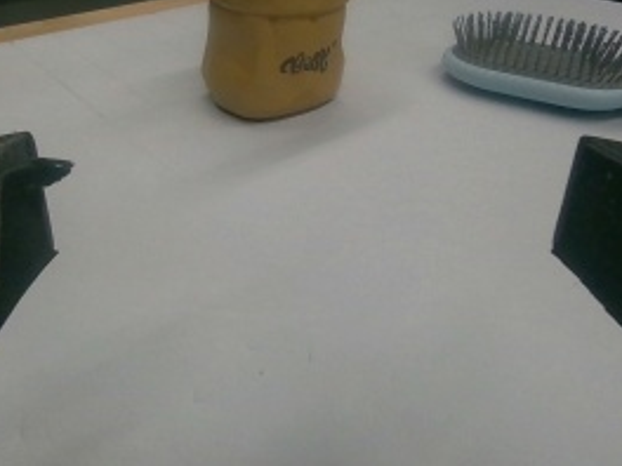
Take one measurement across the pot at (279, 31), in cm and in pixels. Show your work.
Real span ≈ 9.7 cm
Edges: (207, 31), (341, 39)
Span in pixels = √((341 - 207)² + (39 - 31)²) = 134 px
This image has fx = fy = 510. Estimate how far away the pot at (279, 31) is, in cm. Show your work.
Depth = focal length · real span / span in pixels = 510 · 9.7 / 134 = 36.9 cm
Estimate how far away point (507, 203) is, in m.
0.310
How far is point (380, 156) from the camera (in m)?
0.347
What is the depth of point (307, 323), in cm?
23.3
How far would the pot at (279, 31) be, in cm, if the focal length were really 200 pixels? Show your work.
Depth = focal length · real span / span in pixels = 200 · 9.7 / 134 = 14.5 cm
